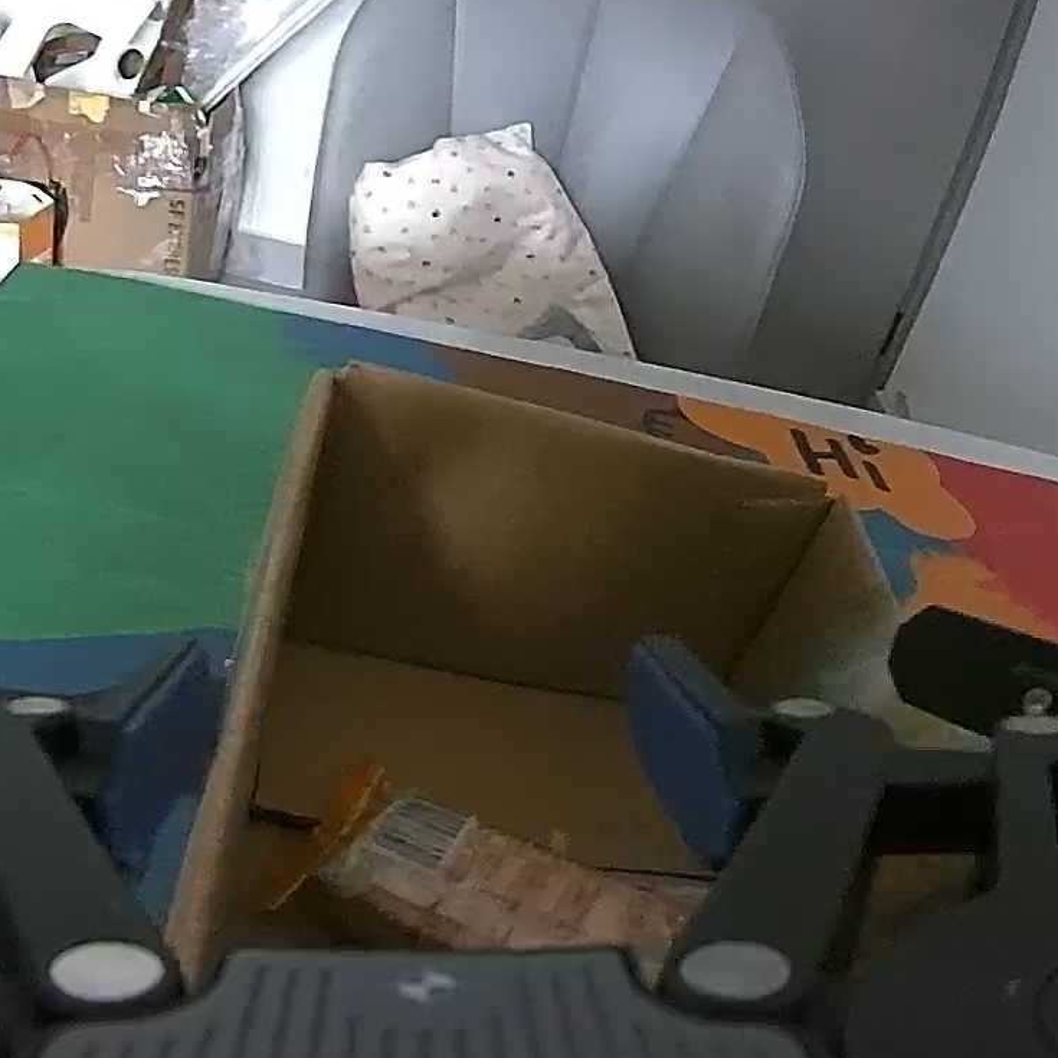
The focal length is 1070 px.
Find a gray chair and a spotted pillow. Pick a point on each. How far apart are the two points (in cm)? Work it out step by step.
Gray chair: pixel (562, 131), depth ≈ 104.2 cm
Spotted pillow: pixel (475, 245), depth ≈ 94.8 cm
Offset in the image plane ≈ 16.0 cm
Depth offset = 104.2 − 94.8 = 9.4 cm
Total distance = √(offset in the image plane² + depth offset²) = √(16.0² + 9.4²) = 18.6 cm
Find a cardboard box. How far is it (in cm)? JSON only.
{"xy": [518, 533], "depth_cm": 30.0}
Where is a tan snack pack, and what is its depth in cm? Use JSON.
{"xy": [475, 880], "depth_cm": 22.3}
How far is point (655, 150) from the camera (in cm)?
102.5
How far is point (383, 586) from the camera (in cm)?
31.1
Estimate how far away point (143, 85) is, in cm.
166.7
